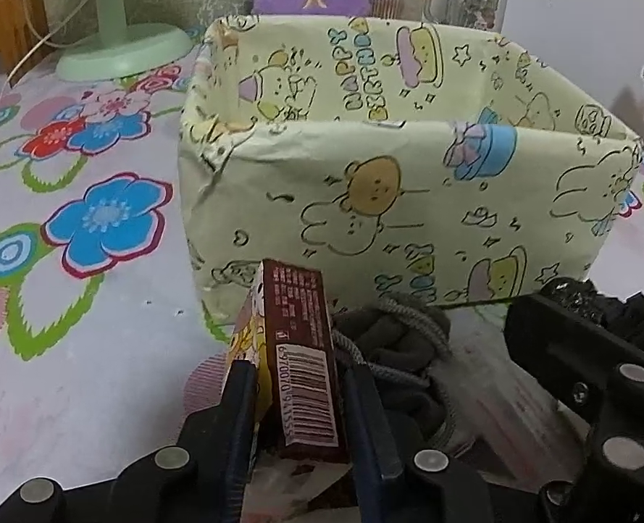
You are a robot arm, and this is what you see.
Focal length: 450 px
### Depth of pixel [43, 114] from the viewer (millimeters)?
354

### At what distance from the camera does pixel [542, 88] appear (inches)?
8.7

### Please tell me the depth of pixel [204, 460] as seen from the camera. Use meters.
0.077

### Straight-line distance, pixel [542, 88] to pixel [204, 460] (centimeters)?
24.8

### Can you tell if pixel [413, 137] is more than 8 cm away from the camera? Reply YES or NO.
YES

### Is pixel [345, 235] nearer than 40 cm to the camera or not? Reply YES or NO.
YES

